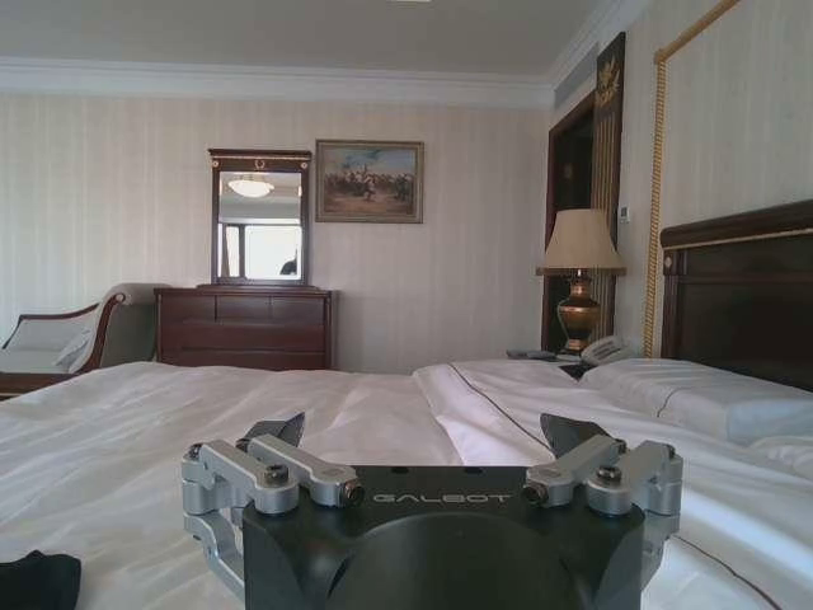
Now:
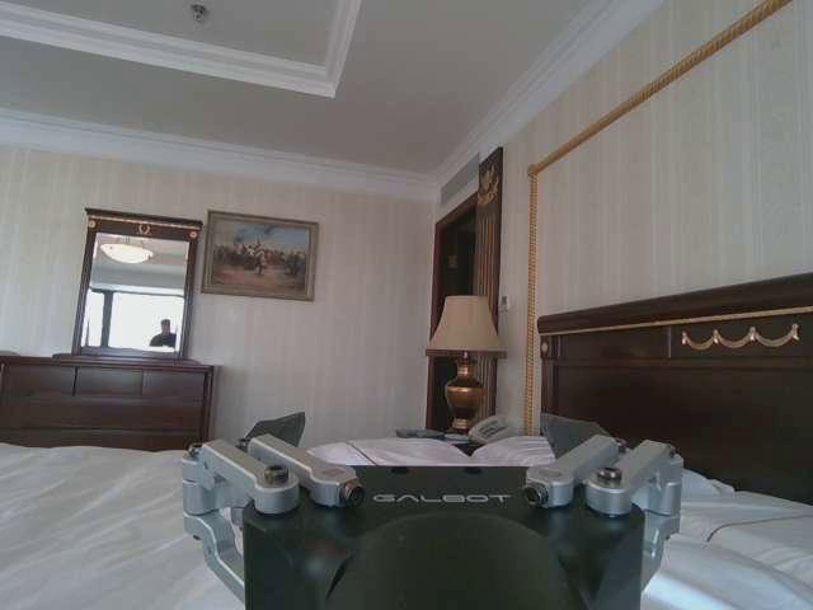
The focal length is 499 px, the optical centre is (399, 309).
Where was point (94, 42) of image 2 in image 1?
out of view
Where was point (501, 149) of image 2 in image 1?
[623, 35]
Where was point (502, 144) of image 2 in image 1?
[624, 28]
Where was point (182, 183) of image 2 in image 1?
[290, 115]
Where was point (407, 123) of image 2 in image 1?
[512, 20]
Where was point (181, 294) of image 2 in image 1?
[299, 223]
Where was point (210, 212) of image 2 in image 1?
[318, 142]
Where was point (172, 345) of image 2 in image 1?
[296, 272]
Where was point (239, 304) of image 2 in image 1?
[352, 230]
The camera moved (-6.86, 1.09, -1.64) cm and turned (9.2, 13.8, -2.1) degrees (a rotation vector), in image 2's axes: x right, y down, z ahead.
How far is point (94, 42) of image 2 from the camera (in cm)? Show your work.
Same point in image 1: out of view, so can't triangulate
Estimated depth ≈ 256.3 cm
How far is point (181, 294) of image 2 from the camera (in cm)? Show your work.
Same point in image 1: (299, 223)
Lens distortion: small
With the camera's turn undone = (299, 223) rotated by (-9.2, -13.8, 2.1) degrees = (170, 295)
Disparity in x = 170 - 181 = -11 px
Pixels from centre = 170 - 399 = -229 px
Depth = (focal length * move right - pixels from centre * move ahead) / disparity = (499 * (-6.86) - (-229) * (-1.64)) / (-11) = (-3423.14 - 375.56) / (-11) = -3798.7 / (-11) = 345.3 cm
